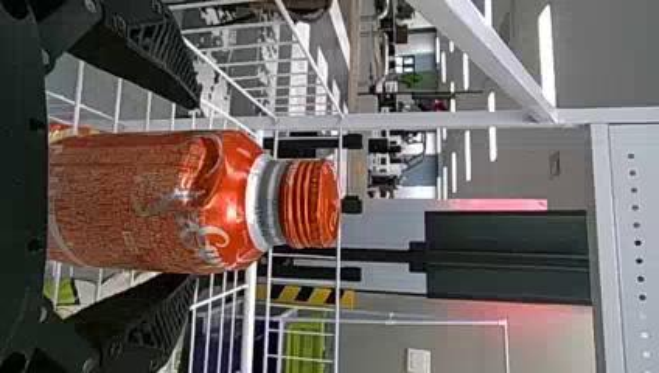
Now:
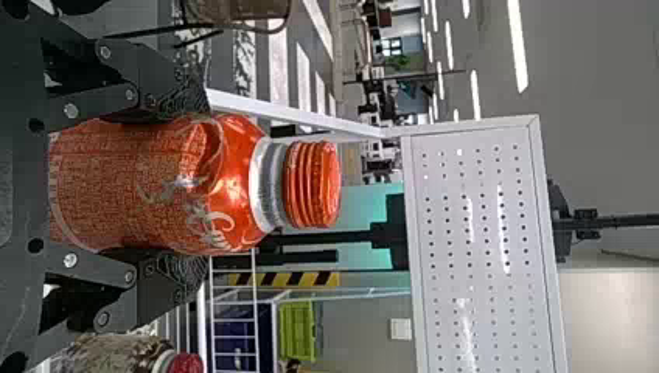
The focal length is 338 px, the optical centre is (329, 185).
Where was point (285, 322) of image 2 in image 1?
[292, 344]
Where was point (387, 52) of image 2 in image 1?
[400, 68]
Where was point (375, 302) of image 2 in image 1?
[392, 329]
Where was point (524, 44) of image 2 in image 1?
[553, 68]
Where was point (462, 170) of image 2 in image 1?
out of view
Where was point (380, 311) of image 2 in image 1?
[397, 340]
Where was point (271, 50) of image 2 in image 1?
[293, 48]
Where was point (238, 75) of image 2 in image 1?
[260, 70]
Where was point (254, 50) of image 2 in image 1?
[277, 47]
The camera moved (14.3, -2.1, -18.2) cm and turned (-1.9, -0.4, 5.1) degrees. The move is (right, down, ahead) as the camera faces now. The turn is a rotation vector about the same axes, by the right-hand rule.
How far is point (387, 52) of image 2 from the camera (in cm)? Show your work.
In image 1: (400, 68)
Lens distortion: small
Corrected for the turn = (400, 68) rotated by (1.9, 0.4, -5.1) degrees = (392, 49)
Disparity in x = 392 - 387 = 5 px, too small to triangulate
Estimated depth ≈ 912.4 cm
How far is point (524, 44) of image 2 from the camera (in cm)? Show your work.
In image 1: (553, 68)
Lens distortion: small
Corrected for the turn = (553, 68) rotated by (1.9, 0.4, -5.1) degrees = (547, 35)
Disparity in x = 547 - 524 = 23 px
Pixels from centre = 547 - 329 = 218 px
Depth = (focal length × move right - pixels from centre × move ahead) / disparity = (338 × 14.3 - 218 × (-18.2)) / 23 = (4833.4 - (-3967.6)) / 23 = 8801 / 23 = 382.7 cm
